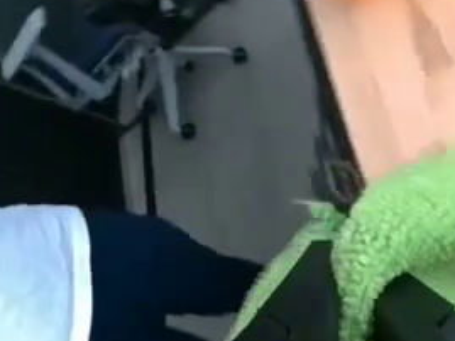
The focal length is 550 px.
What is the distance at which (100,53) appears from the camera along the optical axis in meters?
2.31

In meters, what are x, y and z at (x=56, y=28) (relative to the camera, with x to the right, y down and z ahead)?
(-0.648, -0.551, 2.211)

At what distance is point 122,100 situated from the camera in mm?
2510

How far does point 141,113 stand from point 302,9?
5.801ft

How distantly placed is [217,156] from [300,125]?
402 millimetres

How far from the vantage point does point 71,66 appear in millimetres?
2215

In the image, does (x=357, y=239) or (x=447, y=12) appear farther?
(x=447, y=12)

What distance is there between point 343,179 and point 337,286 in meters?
0.51

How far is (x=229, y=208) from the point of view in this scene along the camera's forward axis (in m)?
1.89

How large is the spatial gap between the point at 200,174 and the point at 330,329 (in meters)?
2.00

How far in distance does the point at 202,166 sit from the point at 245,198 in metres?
0.30

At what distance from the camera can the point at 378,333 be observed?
0.07 meters

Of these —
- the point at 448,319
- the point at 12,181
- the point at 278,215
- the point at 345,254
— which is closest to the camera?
the point at 448,319

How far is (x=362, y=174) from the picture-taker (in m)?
0.57

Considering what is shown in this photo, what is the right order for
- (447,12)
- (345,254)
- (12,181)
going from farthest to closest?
1. (12,181)
2. (447,12)
3. (345,254)

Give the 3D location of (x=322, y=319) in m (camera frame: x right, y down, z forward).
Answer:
(0.013, 0.020, 0.071)

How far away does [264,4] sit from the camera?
6.689 feet

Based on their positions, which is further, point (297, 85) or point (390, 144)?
point (297, 85)

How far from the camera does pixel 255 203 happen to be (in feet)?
5.89

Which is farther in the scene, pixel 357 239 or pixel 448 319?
pixel 357 239

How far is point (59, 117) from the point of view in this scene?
2.32m

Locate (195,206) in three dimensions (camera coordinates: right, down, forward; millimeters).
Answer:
(-109, 134, 2046)

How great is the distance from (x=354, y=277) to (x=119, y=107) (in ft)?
8.13
